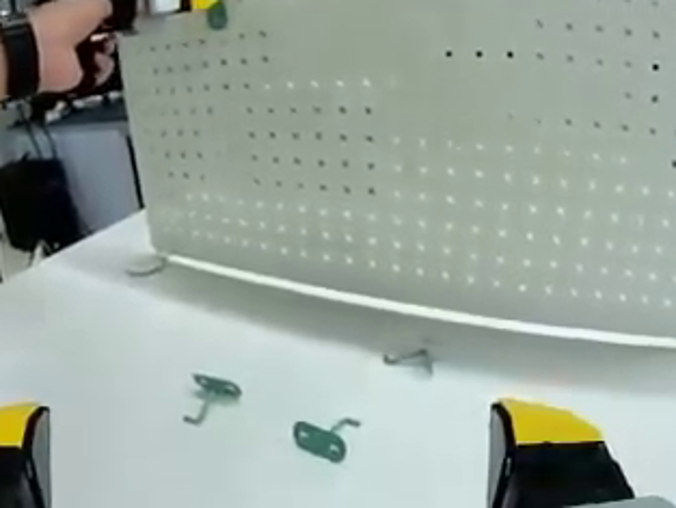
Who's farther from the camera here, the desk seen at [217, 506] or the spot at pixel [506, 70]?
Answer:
the spot at pixel [506, 70]
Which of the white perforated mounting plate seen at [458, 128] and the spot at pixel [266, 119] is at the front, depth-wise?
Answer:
The white perforated mounting plate seen at [458, 128] is closer to the camera.
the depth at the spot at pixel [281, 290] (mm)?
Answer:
523 mm or so.
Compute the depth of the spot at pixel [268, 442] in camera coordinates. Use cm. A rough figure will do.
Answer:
It's about 32 cm away.
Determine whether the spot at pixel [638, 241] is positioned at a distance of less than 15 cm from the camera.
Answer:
No.
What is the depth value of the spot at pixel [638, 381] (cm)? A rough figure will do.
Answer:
34 cm from the camera.
